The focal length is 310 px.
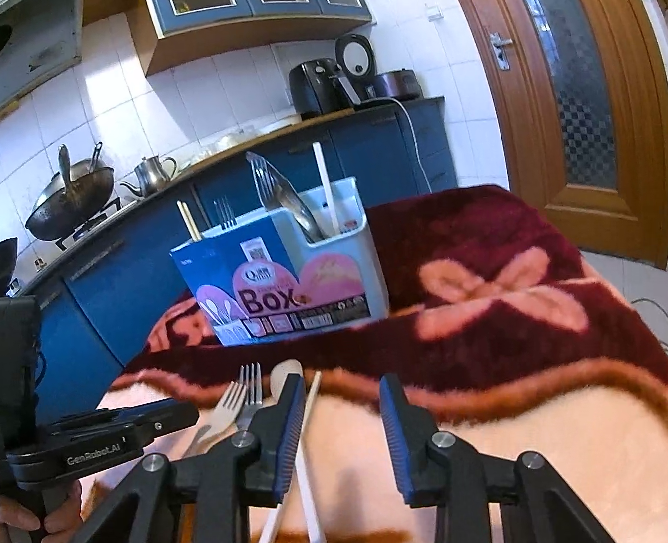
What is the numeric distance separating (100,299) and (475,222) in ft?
2.447

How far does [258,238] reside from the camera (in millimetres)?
237

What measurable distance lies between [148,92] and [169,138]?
9.49 inches

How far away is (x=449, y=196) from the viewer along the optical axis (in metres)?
0.486

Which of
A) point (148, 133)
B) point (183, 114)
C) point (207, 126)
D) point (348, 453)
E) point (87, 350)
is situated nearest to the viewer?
point (348, 453)

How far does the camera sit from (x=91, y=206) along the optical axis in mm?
638

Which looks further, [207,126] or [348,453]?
[207,126]

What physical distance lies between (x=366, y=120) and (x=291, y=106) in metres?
0.551

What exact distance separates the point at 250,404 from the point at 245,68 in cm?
147.0

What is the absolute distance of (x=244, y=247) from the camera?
0.795 ft

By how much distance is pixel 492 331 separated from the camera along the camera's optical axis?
0.198 m

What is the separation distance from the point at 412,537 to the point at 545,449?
8.2 cm

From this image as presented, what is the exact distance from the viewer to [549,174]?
109.0 cm

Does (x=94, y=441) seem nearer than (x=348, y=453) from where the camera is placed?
Yes

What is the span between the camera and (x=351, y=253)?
24.7cm

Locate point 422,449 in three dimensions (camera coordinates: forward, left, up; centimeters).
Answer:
(7.2, -2.5, -4.9)

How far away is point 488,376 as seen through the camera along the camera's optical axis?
167mm

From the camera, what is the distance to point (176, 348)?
339 millimetres

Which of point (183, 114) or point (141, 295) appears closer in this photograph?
point (141, 295)

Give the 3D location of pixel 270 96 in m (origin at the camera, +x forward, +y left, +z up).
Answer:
(1.278, 0.304, 0.846)

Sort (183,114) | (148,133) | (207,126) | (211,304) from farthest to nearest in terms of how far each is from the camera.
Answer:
1. (207,126)
2. (183,114)
3. (148,133)
4. (211,304)

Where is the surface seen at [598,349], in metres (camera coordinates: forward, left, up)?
(0.142, -0.177, -0.046)

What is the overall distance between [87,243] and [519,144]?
1.591 metres
